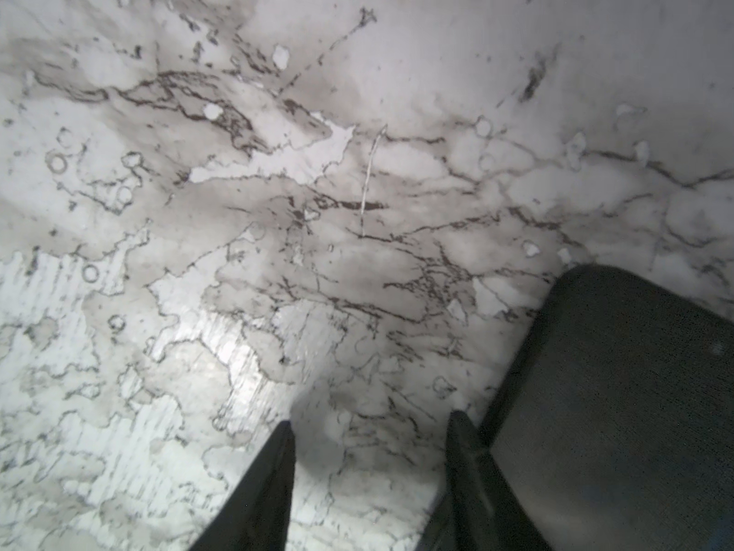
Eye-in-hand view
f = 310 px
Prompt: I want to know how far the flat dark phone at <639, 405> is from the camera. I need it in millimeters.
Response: Estimated at 89 mm.

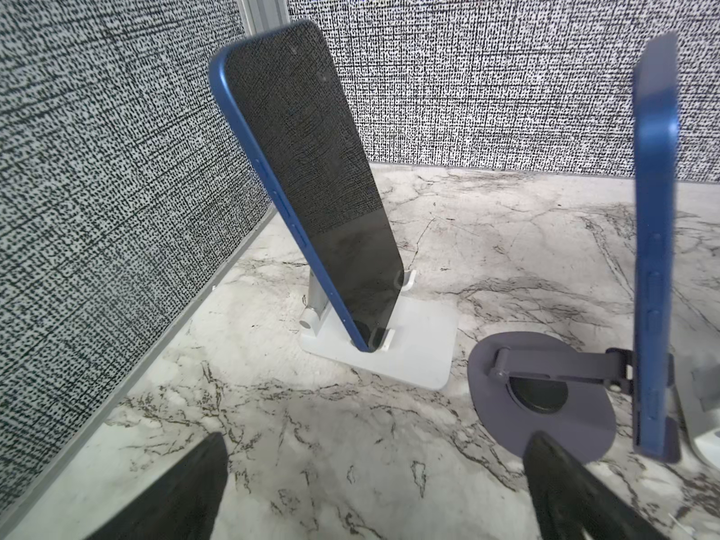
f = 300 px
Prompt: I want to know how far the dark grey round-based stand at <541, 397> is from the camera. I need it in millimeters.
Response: Estimated at 179 mm.

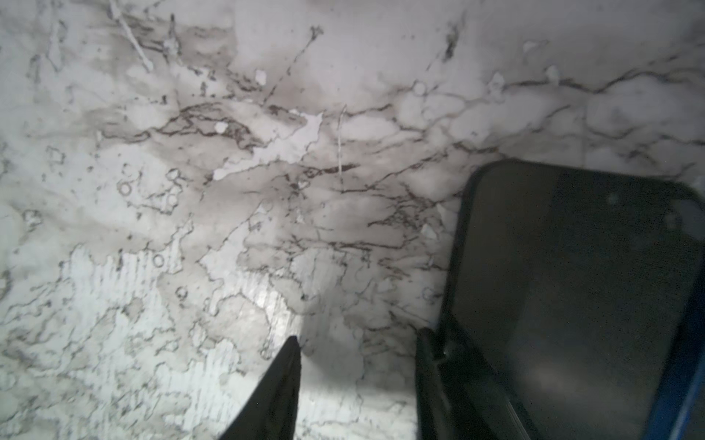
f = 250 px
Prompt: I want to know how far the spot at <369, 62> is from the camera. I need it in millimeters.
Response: Estimated at 90 mm.

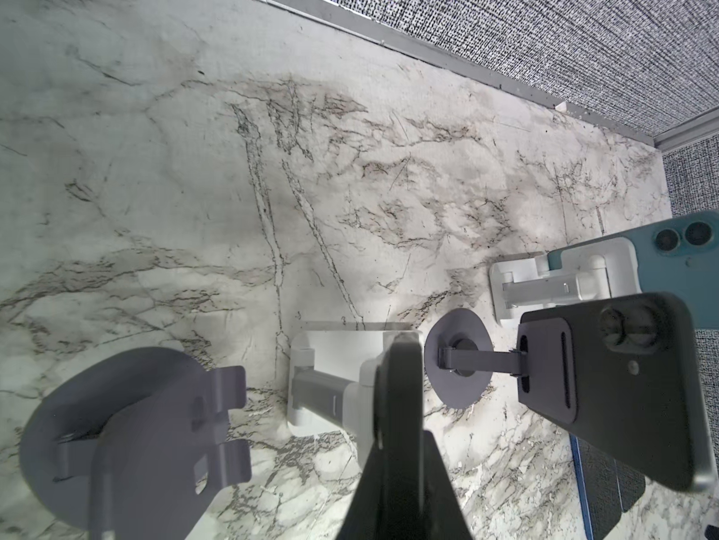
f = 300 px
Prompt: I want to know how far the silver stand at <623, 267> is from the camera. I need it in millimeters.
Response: Estimated at 208 mm.

